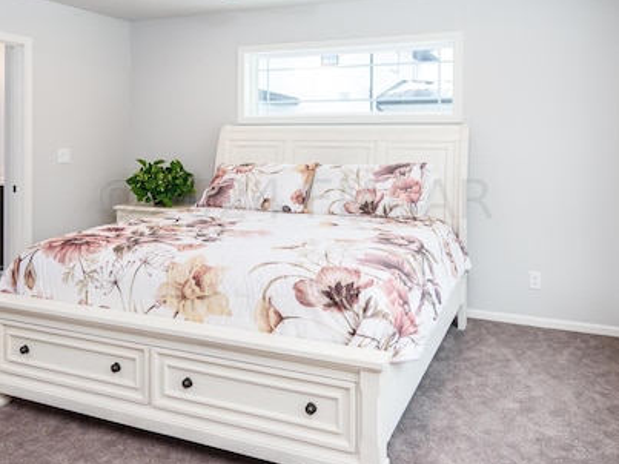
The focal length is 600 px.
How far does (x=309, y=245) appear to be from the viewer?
8.80ft

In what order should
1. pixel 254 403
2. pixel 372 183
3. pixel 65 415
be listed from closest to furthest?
1. pixel 254 403
2. pixel 65 415
3. pixel 372 183

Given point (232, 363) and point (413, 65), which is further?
point (413, 65)

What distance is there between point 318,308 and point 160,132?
3.40m

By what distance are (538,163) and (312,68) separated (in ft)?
6.08

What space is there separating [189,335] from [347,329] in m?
0.61

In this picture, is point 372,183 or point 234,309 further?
point 372,183

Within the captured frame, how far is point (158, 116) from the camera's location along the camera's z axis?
5.11 meters

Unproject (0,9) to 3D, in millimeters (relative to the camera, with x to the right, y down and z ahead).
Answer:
(-2128, -1529, 3979)

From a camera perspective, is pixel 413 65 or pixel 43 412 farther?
pixel 413 65

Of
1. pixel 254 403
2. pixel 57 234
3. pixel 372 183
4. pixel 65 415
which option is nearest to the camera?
pixel 254 403

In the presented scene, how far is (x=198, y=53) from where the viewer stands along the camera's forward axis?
4884 millimetres

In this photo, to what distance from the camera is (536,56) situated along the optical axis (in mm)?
3920

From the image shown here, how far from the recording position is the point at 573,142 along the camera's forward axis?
3899 mm

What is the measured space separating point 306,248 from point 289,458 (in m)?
0.86

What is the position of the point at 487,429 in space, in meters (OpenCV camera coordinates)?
(0.76, 0.84, 2.64)

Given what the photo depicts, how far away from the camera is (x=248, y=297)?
2.31 metres

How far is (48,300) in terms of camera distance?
265cm

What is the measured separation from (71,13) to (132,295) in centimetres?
304

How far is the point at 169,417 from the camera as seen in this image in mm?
2393

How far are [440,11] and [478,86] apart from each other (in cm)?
60

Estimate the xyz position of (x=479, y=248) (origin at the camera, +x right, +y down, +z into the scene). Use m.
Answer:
(1.18, 0.11, 4.19)

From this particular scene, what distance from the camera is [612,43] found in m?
3.75
